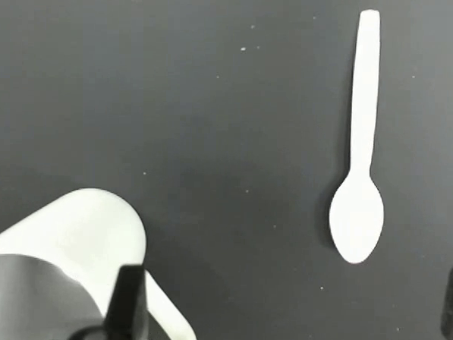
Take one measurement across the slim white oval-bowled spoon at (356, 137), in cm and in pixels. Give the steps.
Physical size ≈ 13.2 cm
Opposite edges: (356, 41), (356, 263)
Size in pixels = 263 - 41 = 222 px
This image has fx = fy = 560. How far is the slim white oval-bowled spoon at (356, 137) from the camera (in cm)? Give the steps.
Distance from the camera = focal length × physical size / size in pixels = 560 × 13.2 / 222 = 33.3 cm
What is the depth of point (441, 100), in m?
0.32
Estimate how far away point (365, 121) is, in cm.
32.5
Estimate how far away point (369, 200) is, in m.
0.34
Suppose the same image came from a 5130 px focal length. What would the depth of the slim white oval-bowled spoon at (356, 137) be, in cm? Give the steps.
Distance from the camera = focal length × physical size / size in pixels = 5130 × 13.2 / 222 = 305.0 cm
